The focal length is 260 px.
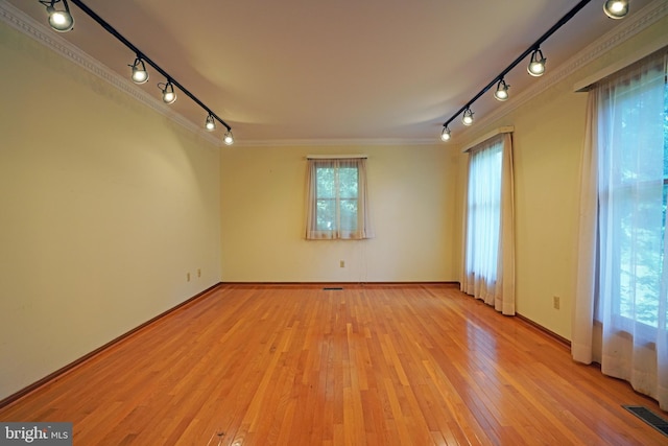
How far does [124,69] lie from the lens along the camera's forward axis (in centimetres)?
250

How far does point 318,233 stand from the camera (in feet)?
15.8

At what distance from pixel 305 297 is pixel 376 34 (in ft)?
11.5

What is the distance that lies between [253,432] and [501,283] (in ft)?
10.6

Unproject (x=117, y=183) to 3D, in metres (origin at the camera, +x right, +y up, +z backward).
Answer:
(-2.18, 0.40, -2.65)

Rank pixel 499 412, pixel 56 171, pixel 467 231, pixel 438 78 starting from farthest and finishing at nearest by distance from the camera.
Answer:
pixel 467 231, pixel 438 78, pixel 56 171, pixel 499 412

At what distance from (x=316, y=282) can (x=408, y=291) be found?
1657 mm

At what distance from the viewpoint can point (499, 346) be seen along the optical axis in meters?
2.54

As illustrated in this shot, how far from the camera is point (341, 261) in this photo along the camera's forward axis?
4914 millimetres

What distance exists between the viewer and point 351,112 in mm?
3529

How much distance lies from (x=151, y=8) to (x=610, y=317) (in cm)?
396

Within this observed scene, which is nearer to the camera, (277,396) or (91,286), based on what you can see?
(277,396)

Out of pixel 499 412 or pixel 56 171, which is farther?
pixel 56 171

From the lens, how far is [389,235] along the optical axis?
486cm

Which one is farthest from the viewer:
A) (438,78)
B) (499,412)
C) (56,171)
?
(438,78)

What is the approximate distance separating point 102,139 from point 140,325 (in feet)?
6.47

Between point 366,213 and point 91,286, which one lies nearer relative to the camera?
point 91,286

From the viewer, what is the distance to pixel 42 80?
1978 mm

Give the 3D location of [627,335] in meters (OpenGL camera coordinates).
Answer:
(2.16, -0.83, -1.94)

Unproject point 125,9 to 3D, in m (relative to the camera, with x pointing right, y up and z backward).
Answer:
(-1.39, 1.42, -1.75)

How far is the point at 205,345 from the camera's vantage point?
8.52 ft

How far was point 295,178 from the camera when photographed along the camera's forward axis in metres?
4.88

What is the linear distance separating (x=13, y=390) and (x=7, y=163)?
4.98 ft
